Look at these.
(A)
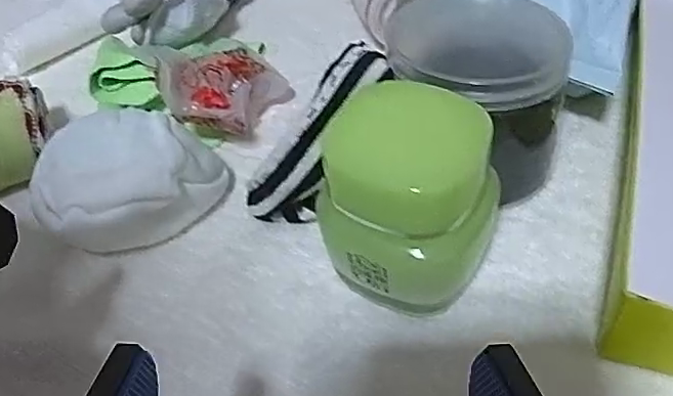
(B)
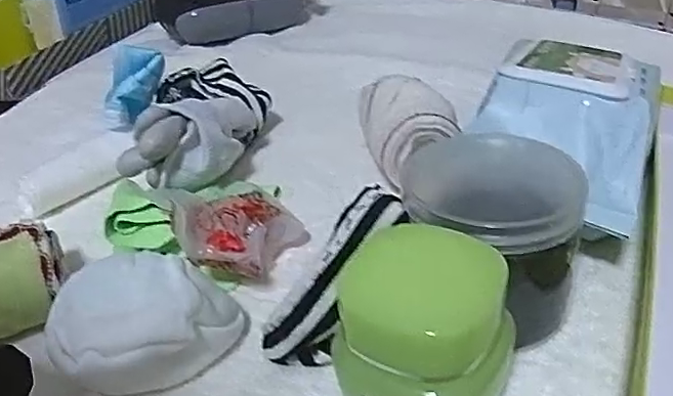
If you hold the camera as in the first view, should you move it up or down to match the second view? Up.
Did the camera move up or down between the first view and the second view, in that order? Up.
